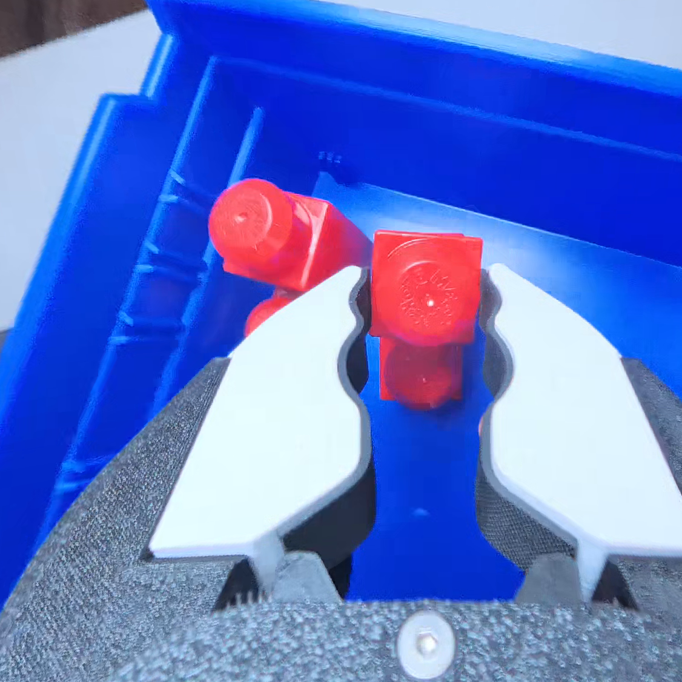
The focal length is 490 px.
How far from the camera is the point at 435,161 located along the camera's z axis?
16.8cm

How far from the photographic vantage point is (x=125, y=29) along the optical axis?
26.9 cm

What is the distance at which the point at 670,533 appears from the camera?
5.9cm

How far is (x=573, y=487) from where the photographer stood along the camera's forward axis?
6.7cm

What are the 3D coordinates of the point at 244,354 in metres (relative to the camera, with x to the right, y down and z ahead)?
(-0.017, 0.002, 0.100)

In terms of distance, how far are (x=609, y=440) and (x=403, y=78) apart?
10.7cm

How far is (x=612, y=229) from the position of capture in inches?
6.45

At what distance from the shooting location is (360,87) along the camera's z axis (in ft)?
0.460

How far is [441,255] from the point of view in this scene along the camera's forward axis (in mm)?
123

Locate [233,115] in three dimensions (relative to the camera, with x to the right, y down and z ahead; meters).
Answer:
(-0.035, -0.078, 0.171)

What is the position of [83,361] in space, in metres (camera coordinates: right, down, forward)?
(-0.072, 0.005, 0.160)

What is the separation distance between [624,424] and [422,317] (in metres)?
0.059

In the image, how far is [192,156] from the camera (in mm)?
163

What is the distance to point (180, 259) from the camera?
0.567 ft

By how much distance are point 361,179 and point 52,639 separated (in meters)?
0.189

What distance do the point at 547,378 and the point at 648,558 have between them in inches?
1.32
